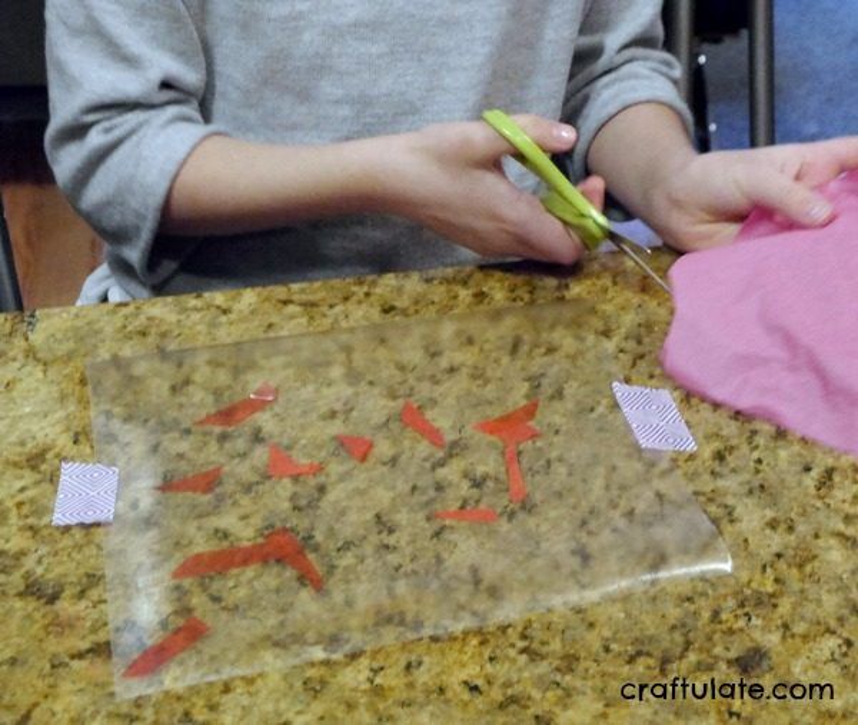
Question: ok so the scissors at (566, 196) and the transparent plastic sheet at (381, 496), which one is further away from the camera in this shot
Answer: The scissors.

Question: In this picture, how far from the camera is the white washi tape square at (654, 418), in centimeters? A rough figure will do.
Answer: Approx. 76 centimeters.

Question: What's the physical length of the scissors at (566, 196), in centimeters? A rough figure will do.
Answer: Approx. 13 centimeters.

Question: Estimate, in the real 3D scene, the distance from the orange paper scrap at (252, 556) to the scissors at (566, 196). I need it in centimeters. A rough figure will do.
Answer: Approx. 26 centimeters.

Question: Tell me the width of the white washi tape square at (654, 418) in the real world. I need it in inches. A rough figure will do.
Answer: Approx. 1 inch.

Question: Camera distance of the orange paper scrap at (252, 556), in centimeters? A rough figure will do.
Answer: Approx. 69 centimeters.

